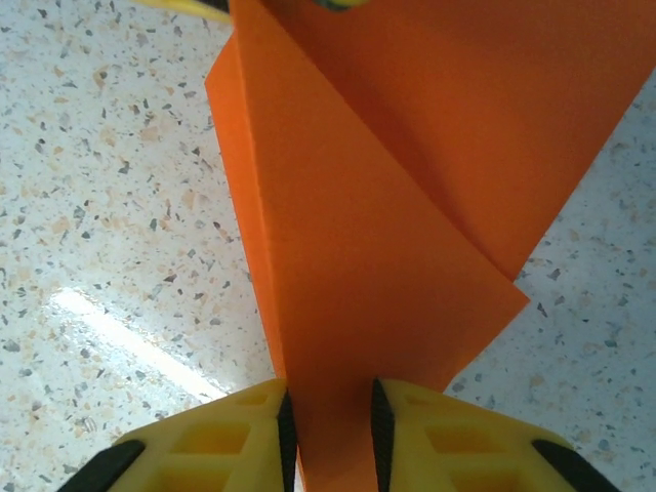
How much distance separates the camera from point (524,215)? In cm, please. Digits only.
10.6
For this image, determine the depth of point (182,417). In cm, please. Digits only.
7.2
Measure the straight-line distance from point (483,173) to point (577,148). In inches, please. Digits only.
1.1
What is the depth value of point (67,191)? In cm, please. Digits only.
10.9
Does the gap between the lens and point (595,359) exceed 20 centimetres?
No.
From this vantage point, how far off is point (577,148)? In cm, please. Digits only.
10.6
